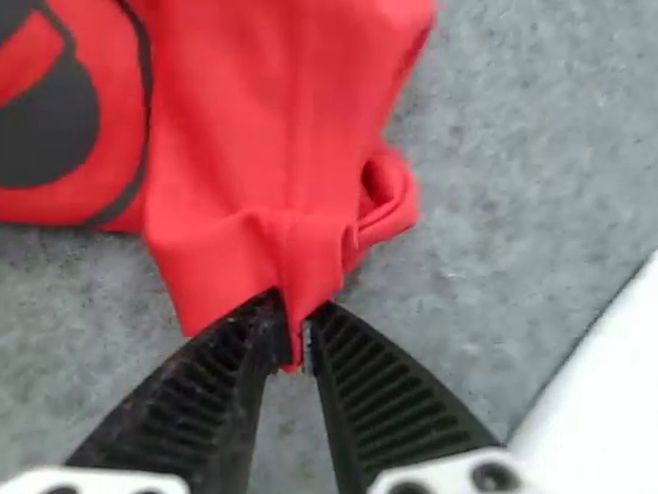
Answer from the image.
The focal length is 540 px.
The estimated depth of point (x=91, y=463) from the camera is 8.1cm.
The estimated depth of point (x=573, y=19) from the camera is 24.3cm.
The estimated depth of point (x=52, y=122) from the camera is 12.7cm.
The estimated depth of point (x=369, y=68) from the camera is 14.5cm.
The estimated depth of point (x=500, y=194) from the camera is 22.3cm.
The estimated depth of point (x=424, y=178) from the camera is 20.8cm.
